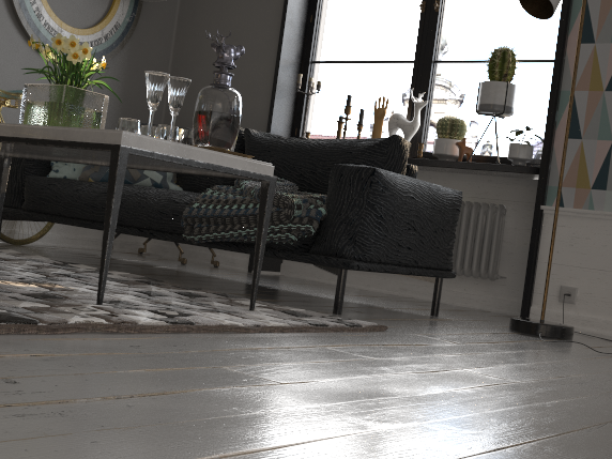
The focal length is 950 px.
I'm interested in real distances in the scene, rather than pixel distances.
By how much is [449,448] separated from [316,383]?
1.63ft

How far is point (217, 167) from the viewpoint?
9.53 ft

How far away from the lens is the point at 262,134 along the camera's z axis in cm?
474

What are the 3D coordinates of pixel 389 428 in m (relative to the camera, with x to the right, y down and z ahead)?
(0.13, 0.32, 1.55)

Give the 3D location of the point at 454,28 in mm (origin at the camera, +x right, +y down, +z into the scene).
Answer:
(6126, -8375, 39956)

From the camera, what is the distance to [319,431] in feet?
4.73

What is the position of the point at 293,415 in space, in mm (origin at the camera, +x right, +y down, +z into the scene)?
(-21, 301, 1539)

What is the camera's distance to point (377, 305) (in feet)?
14.7

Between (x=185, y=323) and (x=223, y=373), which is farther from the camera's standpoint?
(x=185, y=323)

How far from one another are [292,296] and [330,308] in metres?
0.41

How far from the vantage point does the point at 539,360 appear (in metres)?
3.05

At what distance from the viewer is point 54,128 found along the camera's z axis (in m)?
2.74

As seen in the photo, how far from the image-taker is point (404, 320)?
3865mm

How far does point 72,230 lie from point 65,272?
2.39 m

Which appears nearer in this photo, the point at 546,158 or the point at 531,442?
the point at 531,442

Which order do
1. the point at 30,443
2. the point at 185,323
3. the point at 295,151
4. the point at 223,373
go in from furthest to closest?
1. the point at 295,151
2. the point at 185,323
3. the point at 223,373
4. the point at 30,443

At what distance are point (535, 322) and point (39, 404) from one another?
297cm

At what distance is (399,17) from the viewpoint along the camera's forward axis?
41.5 meters

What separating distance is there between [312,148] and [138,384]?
2.94 m

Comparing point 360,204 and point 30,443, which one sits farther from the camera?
point 360,204

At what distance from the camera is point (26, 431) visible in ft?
3.87

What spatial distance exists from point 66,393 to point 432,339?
6.35 ft

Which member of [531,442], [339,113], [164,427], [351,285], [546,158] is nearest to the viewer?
[164,427]
